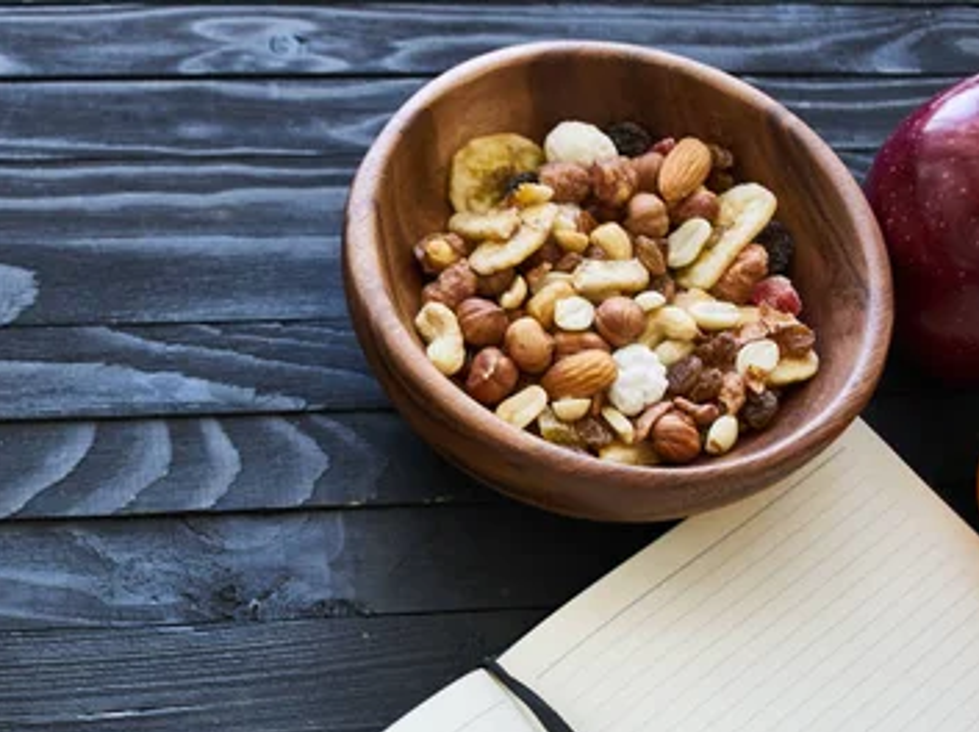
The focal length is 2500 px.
Width of the bowl of mixed nuts at (617, 281) please. -> 14.1 cm.
How long is the dried fruit piece at (733, 234)? -> 3.2 cm.
How far is the dried fruit piece at (733, 234) to the bowl of mixed nuts at (617, 281)? -> 3.5 cm.
how far away is the dried fruit piece at (733, 234) from the camera in this shot -> 64.2 cm.
